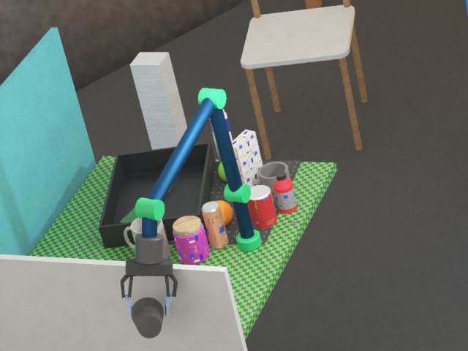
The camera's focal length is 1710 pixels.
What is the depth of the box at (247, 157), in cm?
532.0
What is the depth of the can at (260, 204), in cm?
493.1
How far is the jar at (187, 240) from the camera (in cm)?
474.4
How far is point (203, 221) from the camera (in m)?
4.935
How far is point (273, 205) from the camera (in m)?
4.882
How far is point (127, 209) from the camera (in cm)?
512.5
